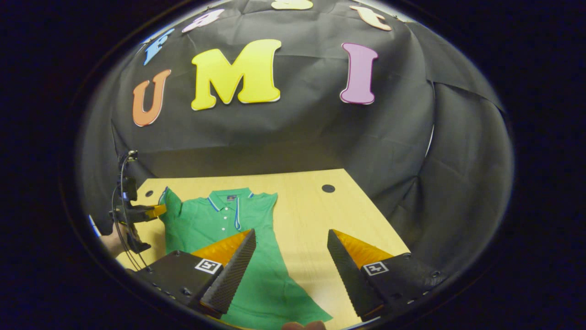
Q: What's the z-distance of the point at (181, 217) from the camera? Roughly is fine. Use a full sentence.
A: The picture puts the point at (181, 217) at a depth of 0.37 m.
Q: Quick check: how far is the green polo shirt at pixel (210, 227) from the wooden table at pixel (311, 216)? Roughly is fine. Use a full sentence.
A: The distance separating the green polo shirt at pixel (210, 227) and the wooden table at pixel (311, 216) is roughly 0.32 m.
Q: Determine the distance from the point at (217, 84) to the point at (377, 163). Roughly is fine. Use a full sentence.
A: The vector from the point at (217, 84) to the point at (377, 163) has a length of 0.77 m.
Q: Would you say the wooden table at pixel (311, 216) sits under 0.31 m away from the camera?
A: nope
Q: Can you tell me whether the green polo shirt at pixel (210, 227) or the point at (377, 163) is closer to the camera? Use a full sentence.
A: Of the green polo shirt at pixel (210, 227) and the point at (377, 163), the one in front from the camera's view is the green polo shirt at pixel (210, 227).
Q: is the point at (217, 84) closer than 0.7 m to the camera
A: yep
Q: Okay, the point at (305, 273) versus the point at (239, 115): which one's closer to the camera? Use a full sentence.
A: The point at (305, 273) and the point at (239, 115) differ in depth, and the closer of them is the point at (305, 273).
